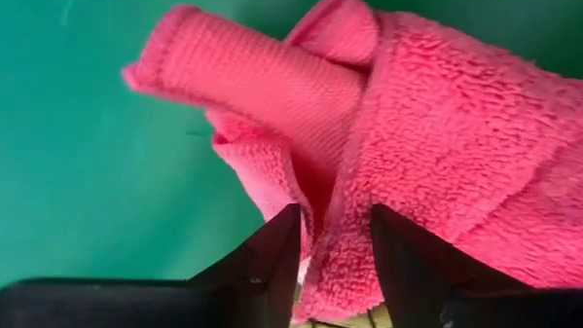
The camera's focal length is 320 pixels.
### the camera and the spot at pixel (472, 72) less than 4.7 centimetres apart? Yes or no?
no

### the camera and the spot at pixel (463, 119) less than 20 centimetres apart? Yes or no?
yes

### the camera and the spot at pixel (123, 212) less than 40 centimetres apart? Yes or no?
yes

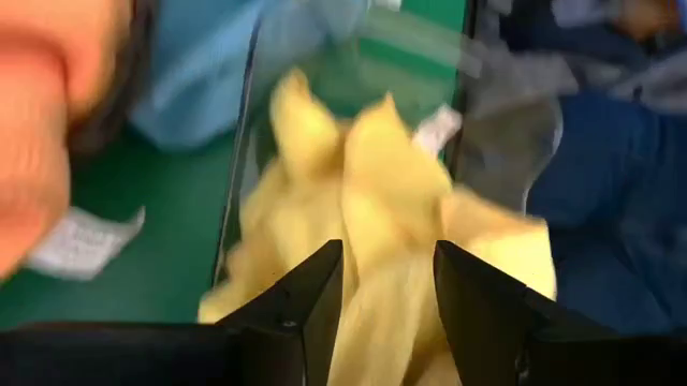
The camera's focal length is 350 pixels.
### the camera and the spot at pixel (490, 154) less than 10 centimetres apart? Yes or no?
no

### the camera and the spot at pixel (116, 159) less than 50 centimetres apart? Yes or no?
yes

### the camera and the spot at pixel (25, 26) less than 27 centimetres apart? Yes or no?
yes

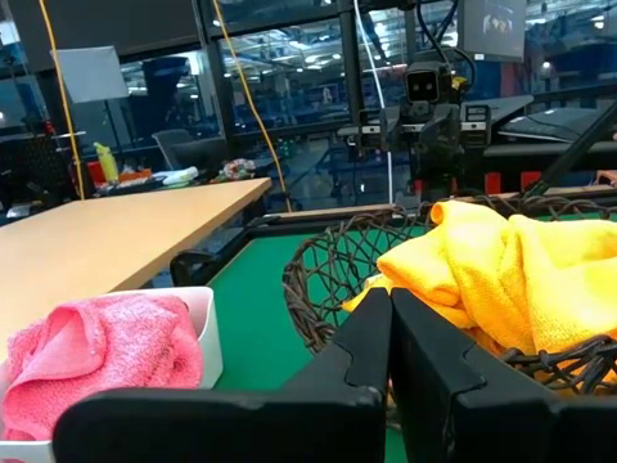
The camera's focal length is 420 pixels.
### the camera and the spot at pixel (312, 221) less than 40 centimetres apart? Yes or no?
no

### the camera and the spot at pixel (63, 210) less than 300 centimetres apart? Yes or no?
yes

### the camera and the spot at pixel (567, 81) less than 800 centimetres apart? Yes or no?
yes

